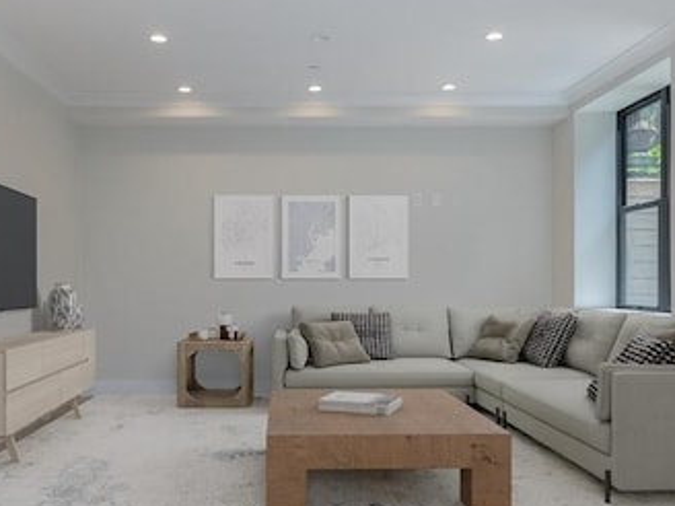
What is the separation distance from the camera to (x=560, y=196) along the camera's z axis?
601 centimetres

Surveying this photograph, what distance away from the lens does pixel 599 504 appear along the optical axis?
297 centimetres

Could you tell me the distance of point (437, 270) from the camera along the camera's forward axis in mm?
6201

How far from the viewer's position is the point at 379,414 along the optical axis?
3196mm

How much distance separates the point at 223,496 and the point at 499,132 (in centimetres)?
442

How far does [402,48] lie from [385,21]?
517 millimetres

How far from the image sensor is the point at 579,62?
16.5 ft

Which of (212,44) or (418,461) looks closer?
(418,461)

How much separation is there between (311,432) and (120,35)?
10.1 ft

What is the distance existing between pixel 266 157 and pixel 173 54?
158cm

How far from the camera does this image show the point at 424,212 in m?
6.24

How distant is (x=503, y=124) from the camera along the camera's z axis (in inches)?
245

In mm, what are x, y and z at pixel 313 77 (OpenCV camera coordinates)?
(-175, -1392, 5387)

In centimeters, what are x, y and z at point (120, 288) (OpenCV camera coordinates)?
(-200, 35, 620)

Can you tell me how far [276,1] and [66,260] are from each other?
3117mm

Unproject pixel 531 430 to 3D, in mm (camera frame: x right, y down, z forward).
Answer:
(1194, 1091, 3888)

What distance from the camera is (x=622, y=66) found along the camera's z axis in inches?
193

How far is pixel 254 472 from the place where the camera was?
141 inches

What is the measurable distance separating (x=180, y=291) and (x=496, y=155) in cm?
325

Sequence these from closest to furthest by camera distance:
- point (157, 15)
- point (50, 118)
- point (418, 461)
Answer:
1. point (418, 461)
2. point (157, 15)
3. point (50, 118)

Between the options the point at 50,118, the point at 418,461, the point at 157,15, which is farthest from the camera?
the point at 50,118

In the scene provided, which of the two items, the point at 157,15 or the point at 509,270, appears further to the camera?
the point at 509,270

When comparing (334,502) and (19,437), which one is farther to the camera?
(19,437)
